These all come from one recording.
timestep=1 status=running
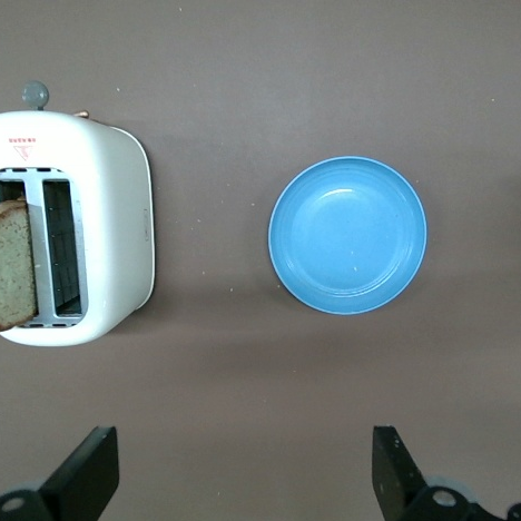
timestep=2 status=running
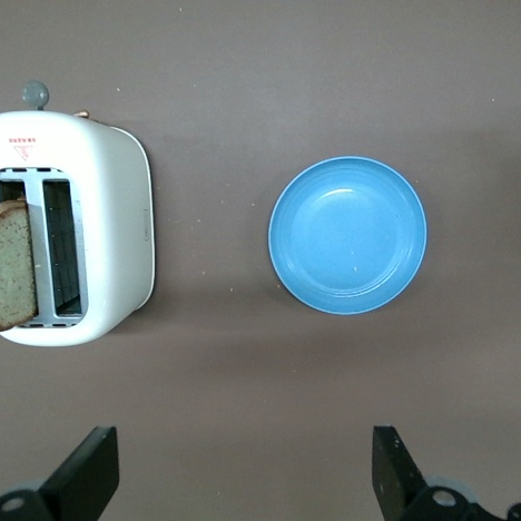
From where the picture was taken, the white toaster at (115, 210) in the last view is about 0.41 meters away.
